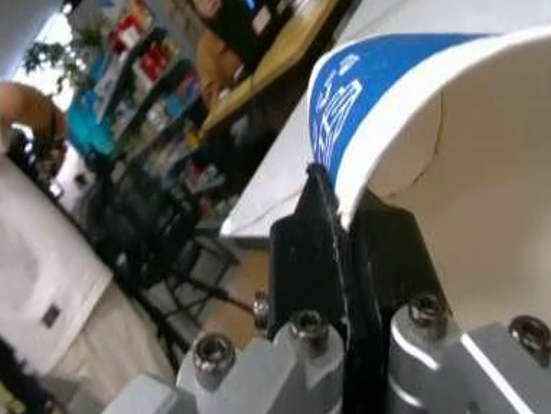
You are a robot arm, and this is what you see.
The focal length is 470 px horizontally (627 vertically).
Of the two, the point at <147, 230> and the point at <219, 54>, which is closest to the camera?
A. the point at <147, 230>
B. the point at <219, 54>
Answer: B. the point at <219, 54>
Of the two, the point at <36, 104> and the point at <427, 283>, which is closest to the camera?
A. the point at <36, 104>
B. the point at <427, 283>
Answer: B. the point at <427, 283>
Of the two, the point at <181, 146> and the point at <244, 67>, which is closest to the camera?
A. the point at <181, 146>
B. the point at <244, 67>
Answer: B. the point at <244, 67>
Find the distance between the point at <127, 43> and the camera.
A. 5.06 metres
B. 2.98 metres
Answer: B. 2.98 metres
